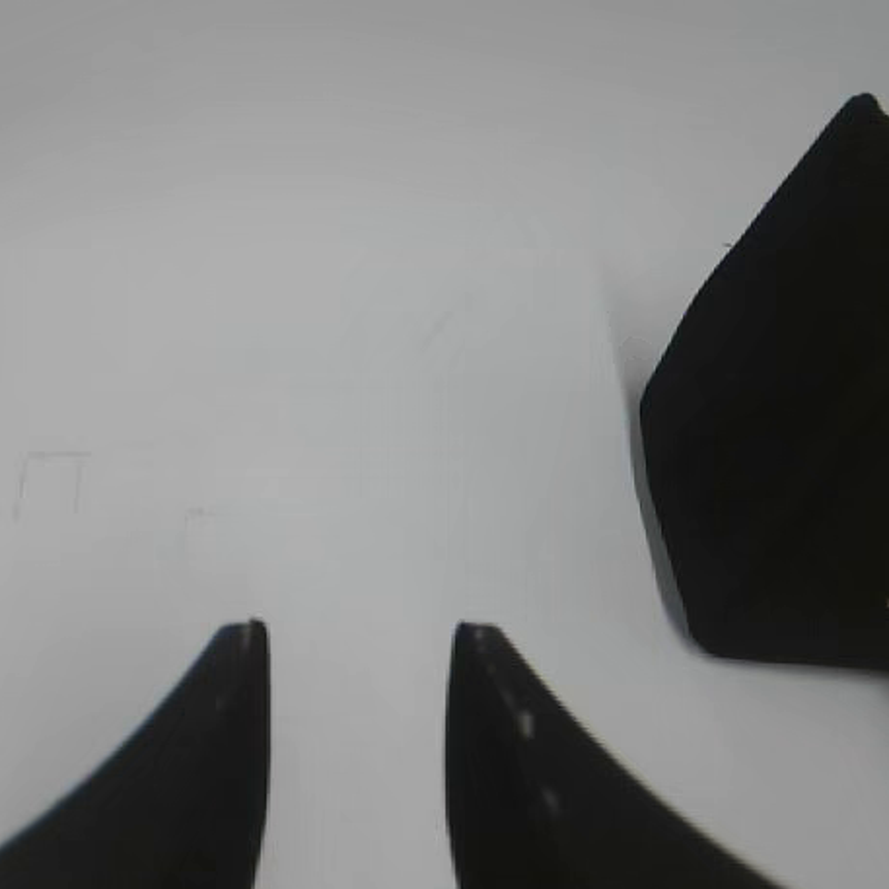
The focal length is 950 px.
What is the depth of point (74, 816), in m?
0.07
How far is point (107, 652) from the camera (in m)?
0.34
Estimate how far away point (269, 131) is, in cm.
55.0
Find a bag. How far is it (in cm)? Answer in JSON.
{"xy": [808, 448], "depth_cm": 31.5}
